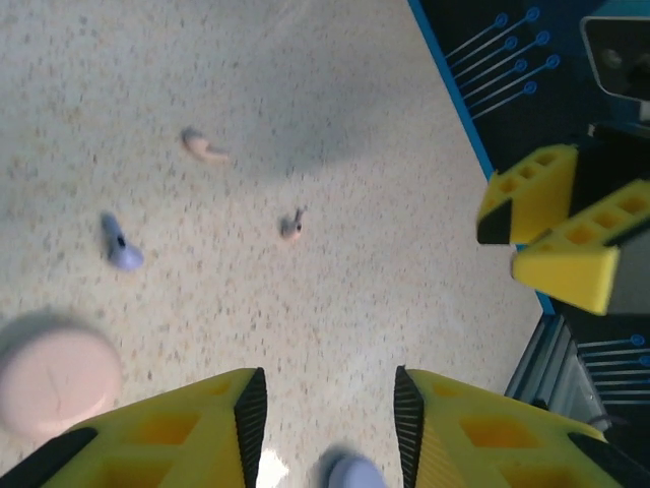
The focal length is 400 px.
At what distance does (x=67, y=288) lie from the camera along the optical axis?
19.8 cm

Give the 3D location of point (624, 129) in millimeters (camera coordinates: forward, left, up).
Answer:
(195, -150, 57)

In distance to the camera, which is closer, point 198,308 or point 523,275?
point 523,275

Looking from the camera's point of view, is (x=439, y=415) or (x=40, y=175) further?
(x=40, y=175)

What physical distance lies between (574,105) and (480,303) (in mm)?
335

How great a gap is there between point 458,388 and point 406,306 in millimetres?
314

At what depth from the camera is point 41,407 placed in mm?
162

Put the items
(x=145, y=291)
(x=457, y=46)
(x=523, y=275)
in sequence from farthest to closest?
(x=457, y=46) > (x=145, y=291) > (x=523, y=275)

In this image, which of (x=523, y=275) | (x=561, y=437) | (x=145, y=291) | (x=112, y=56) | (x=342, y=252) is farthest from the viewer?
(x=342, y=252)

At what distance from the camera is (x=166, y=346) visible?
22.3cm

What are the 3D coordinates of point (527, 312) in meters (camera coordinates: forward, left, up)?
(0.575, -0.296, -0.101)

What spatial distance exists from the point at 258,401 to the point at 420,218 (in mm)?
385

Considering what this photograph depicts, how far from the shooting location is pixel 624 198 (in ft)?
0.543

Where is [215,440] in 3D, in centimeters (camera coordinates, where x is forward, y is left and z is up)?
(6.2, 1.7, -3.1)

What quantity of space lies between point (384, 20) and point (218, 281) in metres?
0.447

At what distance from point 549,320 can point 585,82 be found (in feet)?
1.219

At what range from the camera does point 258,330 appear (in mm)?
266

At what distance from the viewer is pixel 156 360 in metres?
0.217

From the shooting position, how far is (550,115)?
1.943 ft

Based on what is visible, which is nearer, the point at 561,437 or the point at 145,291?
the point at 561,437

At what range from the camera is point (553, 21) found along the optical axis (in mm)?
556

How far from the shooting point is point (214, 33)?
314mm

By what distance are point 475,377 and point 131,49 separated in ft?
1.441
